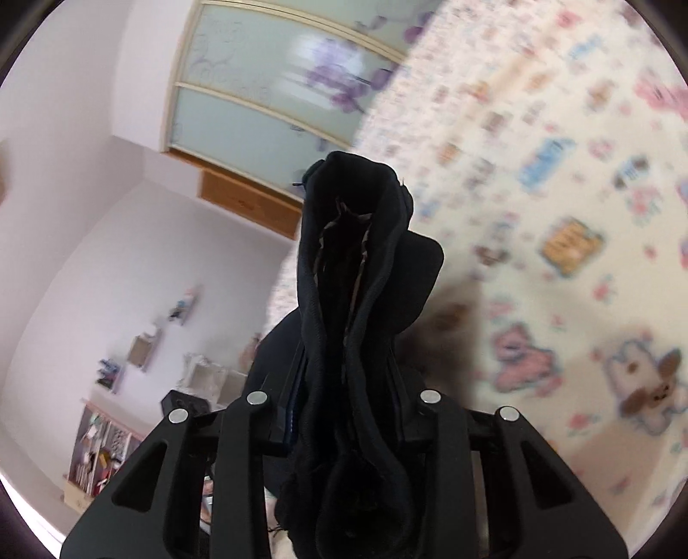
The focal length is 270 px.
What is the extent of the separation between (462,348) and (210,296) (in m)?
2.95

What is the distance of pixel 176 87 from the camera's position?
5.090 ft

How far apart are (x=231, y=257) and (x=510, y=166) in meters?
3.29

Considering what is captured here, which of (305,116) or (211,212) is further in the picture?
(211,212)

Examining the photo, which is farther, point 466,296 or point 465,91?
point 465,91

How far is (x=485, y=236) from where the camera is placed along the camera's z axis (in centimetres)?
15.8

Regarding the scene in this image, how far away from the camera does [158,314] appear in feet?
7.32

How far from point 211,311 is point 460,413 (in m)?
2.91

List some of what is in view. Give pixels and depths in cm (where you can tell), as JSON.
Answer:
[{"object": "pants", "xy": [356, 275]}, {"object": "floral sliding wardrobe", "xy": [267, 90], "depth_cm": 164.0}, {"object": "blanket", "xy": [559, 214], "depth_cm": 10.2}]

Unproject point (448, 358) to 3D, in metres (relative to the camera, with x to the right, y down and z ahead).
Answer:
(0.064, 0.047, 0.148)

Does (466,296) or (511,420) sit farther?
(466,296)

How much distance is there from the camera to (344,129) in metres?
1.86

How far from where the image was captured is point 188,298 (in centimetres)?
250.1

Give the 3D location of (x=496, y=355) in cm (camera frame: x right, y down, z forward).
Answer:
(7.7, 3.8, 11.5)

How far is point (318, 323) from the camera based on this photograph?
90mm

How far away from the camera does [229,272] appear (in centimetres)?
293.9

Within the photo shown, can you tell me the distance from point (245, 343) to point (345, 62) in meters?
2.70

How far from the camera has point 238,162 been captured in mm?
2199
